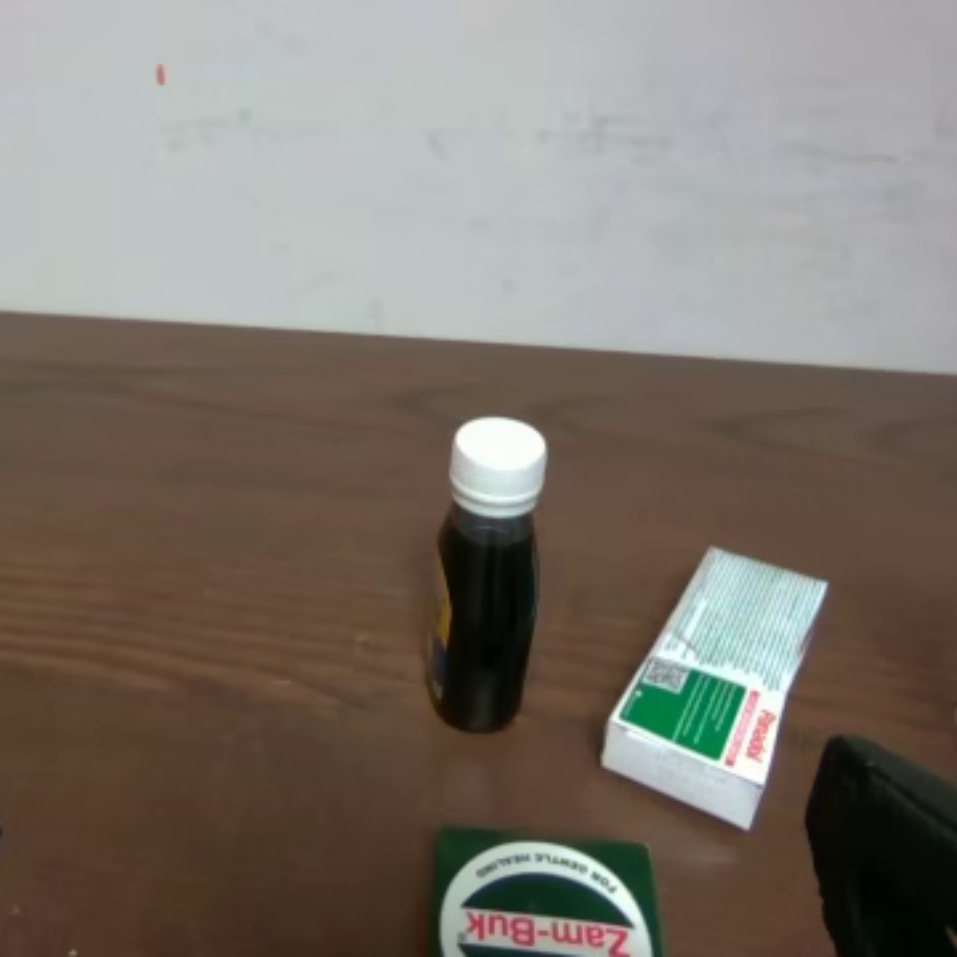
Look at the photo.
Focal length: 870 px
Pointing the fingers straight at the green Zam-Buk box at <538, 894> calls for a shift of 4.4 cm right and 13.3 cm down.
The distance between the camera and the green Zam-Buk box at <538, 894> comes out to 23.6 cm.
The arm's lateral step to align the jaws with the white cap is 3.6 cm right.
